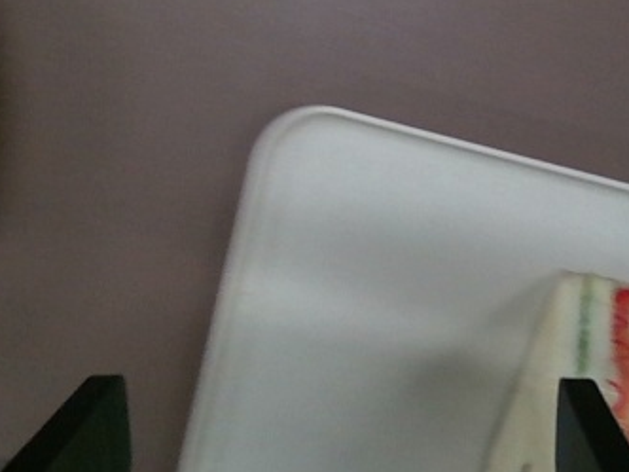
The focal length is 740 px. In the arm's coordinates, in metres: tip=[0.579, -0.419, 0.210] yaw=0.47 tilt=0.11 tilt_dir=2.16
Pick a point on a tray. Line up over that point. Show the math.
Tray: pixel (400, 253)
Where the gripper would land: (381, 235)
Error right in the picture ≈ 0.009 m
Error up in the picture ≈ -0.009 m
Picture right, in the arm's axes = (cos(yaw), sin(yaw)) = (cos(0.47), sin(0.47)) = (0.892, 0.453)
Picture up, in the arm's axes = (-sin(yaw), cos(yaw)) = (-0.453, 0.892)
Move = error right * picture right + error up * picture up = 0.009 * (0.892, 0.453) + (-0.009) * (-0.453, 0.892) = (0.012, -0.004) m
New position = tip + move = (0.579, -0.419) + (0.012, -0.004) = (0.591, -0.423) m
Distance to move = sqrt(0.012^2 + (-0.004)^2) = 0.013 m
Lined up before the move (within 0.02 m)? 0.013 < 0.02, so yes
